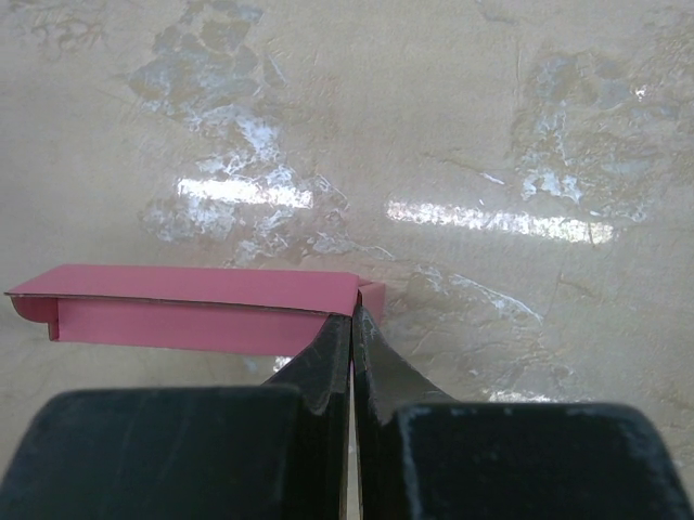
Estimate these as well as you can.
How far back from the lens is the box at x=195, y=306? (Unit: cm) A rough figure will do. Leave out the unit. 16
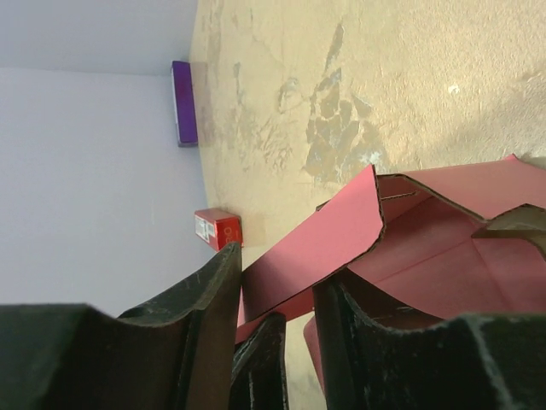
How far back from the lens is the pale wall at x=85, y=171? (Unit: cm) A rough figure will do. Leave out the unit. 72
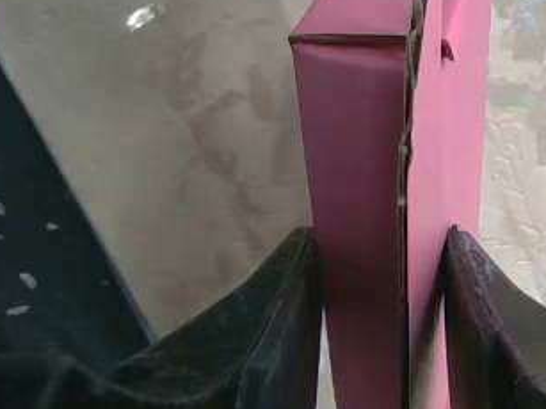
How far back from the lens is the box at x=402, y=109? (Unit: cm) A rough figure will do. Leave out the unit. 11
